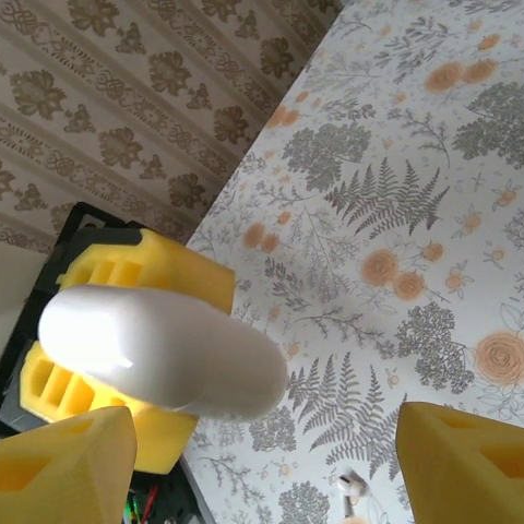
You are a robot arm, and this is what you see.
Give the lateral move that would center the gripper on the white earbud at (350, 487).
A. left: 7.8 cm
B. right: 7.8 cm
B
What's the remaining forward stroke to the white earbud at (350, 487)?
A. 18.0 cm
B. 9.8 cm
A
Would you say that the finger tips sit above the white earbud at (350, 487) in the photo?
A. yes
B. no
A
